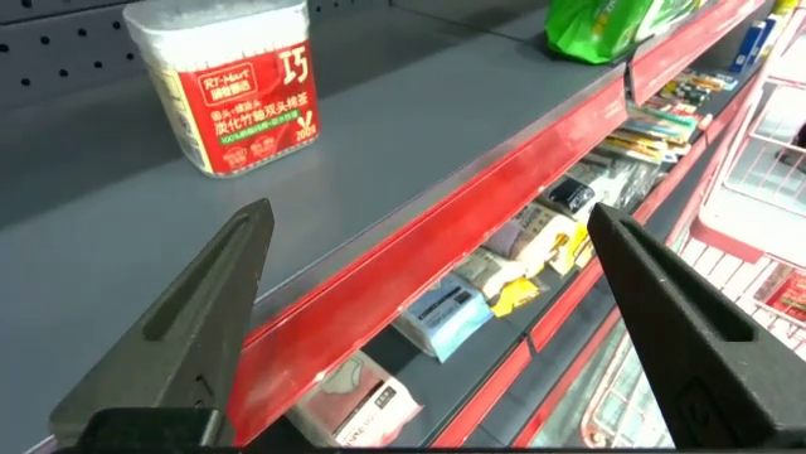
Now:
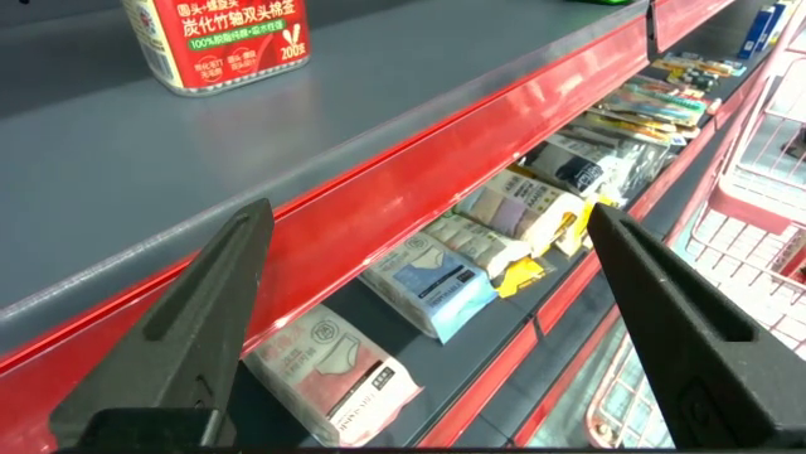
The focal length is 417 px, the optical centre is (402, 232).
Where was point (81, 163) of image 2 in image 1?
[133, 253]
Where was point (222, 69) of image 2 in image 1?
[246, 156]
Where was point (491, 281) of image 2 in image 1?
[487, 302]
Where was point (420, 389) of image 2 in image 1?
[420, 407]
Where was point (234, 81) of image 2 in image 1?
[256, 163]
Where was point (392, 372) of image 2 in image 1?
[393, 391]
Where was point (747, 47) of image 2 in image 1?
[739, 61]
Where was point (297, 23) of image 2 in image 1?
[310, 110]
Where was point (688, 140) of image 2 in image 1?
[679, 157]
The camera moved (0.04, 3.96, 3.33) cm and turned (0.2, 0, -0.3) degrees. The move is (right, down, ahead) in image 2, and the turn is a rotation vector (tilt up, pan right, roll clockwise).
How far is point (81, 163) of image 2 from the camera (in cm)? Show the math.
Same point in image 1: (133, 253)
Lens distortion: small
Corrected for the turn = (133, 253) rotated by (-0.2, 0, 0.3) degrees = (133, 253)
Shift in y = 253 - 163 = 90 px
Pixels from centre = 253 - 232 = 21 px
Depth = (focal length × move down - pixels from centre × move ahead) / shift = (417 × 3.96 - 21 × 3.33) / 90 = (1651.32 - 69.93) / 90 = 1581.39 / 90 = 17.6 cm
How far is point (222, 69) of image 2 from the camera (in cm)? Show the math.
Same point in image 1: (246, 156)
Lens distortion: small
Corrected for the turn = (246, 156) rotated by (-0.2, 0, 0.3) degrees = (246, 157)
Shift in y = 157 - 69 = 88 px
Pixels from centre = 157 - 232 = -75 px
Depth = (focal length × move down - pixels from centre × move ahead) / shift = (417 × 3.96 - (-75) × 3.33) / 88 = (1651.32 - (-249.75)) / 88 = 1901.07 / 88 = 21.6 cm
